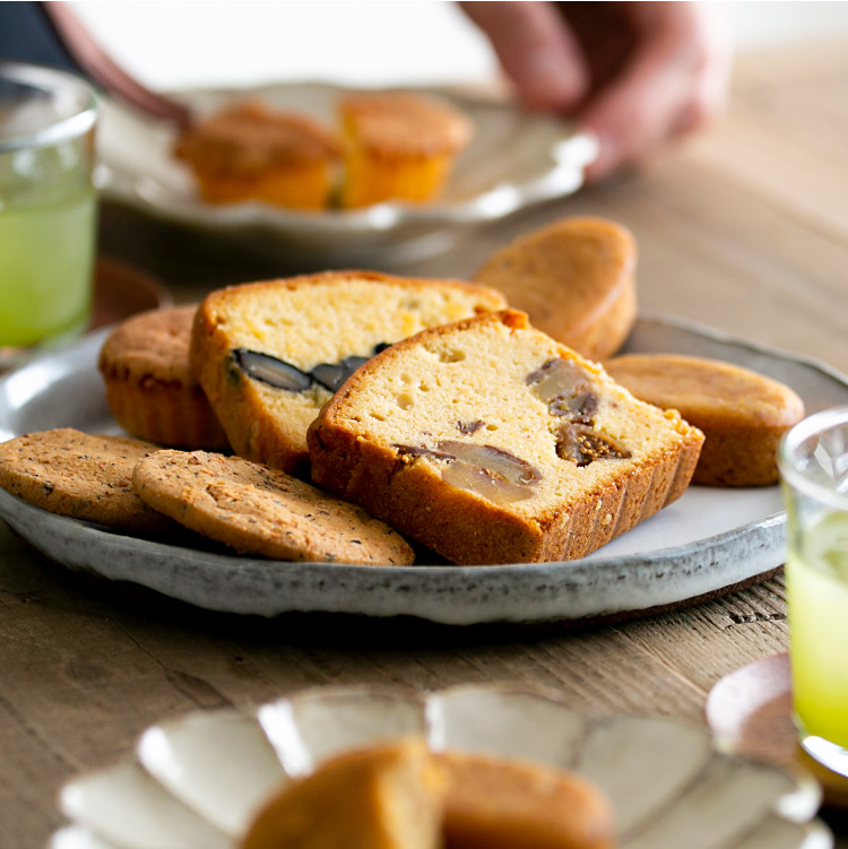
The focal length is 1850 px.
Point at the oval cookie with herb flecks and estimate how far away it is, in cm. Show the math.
Location: (264, 510)
Opposite edges: (135, 471), (413, 557)
Apparent size = √((413 − 135)² + (557 − 471)²) = 291 px
Physical size ≈ 5.9 cm
Depth = focal length × physical size ÷ apparent size = 1850 × 5.9 ÷ 291 = 37.5 cm
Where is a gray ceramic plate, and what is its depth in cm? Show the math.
Location: (348, 236)
Opposite edges: (101, 179), (579, 179)
Apparent size = 579 − 101 = 478 px
Physical size ≈ 14.9 cm
Depth = focal length × physical size ÷ apparent size = 1850 × 14.9 ÷ 478 = 57.7 cm
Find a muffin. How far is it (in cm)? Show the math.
Location: (261, 157)
Opposite edges: (175, 146), (334, 166)
Apparent size = √((334 − 175)² + (166 − 146)²) = 160 px
Physical size ≈ 5.0 cm
Depth = focal length × physical size ÷ apparent size = 1850 × 5.0 ÷ 160 = 57.8 cm
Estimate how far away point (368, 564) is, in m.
0.37
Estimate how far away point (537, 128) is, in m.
0.61
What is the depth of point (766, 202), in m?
0.62
